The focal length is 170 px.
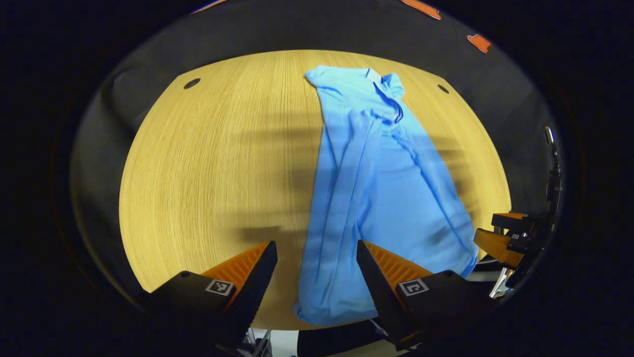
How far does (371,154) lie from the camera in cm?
24.7

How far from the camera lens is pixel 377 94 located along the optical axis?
0.308 m

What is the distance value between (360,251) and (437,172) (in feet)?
0.779

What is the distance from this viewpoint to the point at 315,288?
0.165 meters

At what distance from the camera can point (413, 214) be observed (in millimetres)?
213

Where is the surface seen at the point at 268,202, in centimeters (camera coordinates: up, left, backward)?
(-3.5, 6.4, -20.7)

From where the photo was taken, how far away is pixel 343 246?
0.189 m

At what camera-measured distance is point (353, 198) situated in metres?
0.216

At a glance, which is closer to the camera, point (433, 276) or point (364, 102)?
point (433, 276)

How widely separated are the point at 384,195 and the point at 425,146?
0.517ft

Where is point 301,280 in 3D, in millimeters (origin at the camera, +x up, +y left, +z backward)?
(-148, 20, -171)

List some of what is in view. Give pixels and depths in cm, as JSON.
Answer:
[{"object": "wooden counter", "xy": [210, 173], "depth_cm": 21.5}]

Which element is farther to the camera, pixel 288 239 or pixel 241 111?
pixel 241 111

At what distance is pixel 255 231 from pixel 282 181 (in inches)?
3.34

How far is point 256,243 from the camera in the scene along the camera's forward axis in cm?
18.7

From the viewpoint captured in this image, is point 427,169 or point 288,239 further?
point 427,169

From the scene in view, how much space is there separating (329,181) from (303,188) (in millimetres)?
37

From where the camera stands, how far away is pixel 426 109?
0.344 meters
